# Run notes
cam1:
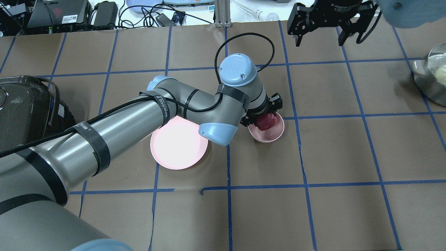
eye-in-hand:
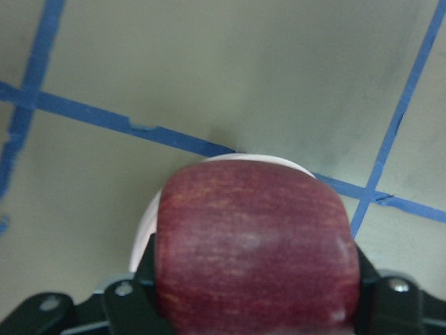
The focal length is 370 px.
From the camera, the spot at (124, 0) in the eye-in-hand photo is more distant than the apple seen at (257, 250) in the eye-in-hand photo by 3.5 inches.
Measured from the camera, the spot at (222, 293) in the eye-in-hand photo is 4.4 inches away.
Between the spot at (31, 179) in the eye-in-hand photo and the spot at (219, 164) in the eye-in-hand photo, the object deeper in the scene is the spot at (31, 179) in the eye-in-hand photo.
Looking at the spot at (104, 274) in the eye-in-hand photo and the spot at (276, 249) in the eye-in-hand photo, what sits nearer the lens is the spot at (276, 249) in the eye-in-hand photo.
